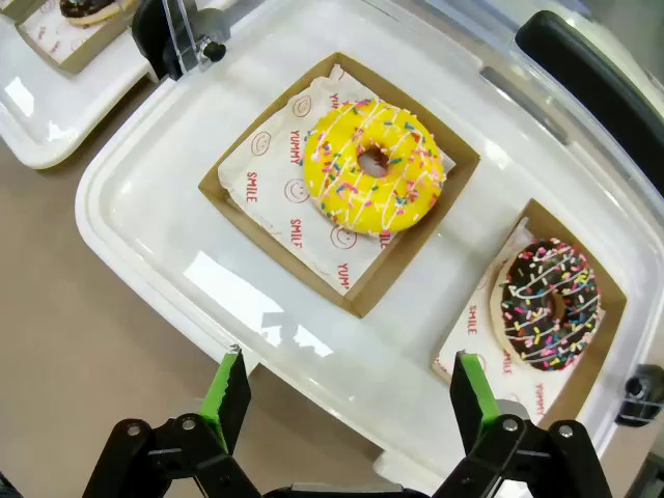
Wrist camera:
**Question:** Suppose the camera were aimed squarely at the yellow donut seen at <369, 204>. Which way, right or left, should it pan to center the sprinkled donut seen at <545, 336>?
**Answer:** Right.

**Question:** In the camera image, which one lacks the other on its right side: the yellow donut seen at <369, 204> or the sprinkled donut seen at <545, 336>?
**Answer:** The sprinkled donut.

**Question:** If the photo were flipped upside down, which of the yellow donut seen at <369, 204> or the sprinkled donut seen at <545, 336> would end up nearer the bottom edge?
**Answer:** The yellow donut.

